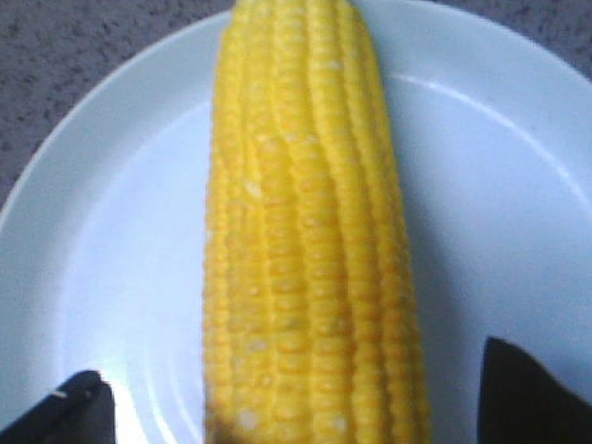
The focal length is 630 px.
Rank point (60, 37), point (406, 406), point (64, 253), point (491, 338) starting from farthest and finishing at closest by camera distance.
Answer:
point (60, 37), point (64, 253), point (491, 338), point (406, 406)

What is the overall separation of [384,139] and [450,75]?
47mm

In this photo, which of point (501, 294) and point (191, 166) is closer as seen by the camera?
point (501, 294)

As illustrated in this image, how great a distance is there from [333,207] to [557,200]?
0.239 ft

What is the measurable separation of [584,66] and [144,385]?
0.155 metres

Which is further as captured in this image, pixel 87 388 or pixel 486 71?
pixel 486 71

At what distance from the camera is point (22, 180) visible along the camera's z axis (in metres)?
0.178

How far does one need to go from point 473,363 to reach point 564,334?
0.95 inches

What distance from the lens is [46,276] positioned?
0.182m

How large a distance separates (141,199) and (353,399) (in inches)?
3.83

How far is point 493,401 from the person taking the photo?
11.2cm

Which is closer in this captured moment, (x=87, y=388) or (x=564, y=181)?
(x=87, y=388)

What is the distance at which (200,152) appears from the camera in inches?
7.55

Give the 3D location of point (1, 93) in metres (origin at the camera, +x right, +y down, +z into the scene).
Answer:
(-0.098, -0.043, 0.213)

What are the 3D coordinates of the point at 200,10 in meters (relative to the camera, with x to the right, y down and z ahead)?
(-0.031, -0.069, 0.211)

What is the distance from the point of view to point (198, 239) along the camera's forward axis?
185mm

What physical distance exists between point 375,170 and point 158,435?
0.094 meters

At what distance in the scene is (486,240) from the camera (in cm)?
17.3

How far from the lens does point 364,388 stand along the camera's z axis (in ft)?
0.409

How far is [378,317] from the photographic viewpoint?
130 millimetres

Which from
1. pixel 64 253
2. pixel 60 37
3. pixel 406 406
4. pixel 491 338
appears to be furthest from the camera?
pixel 60 37

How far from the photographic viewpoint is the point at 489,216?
0.175 m

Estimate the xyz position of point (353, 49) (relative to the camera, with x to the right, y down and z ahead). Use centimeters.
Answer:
(1.4, -4.1, 15.3)
